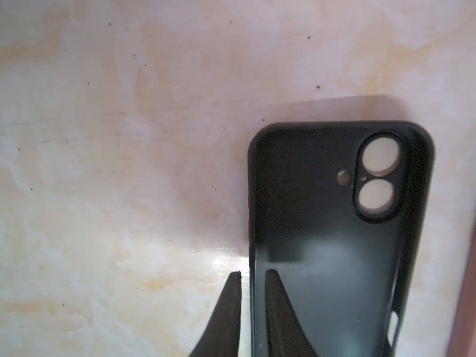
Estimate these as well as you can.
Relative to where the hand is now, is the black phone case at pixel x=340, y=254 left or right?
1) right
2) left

1

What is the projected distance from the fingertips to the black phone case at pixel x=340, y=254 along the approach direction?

10 mm

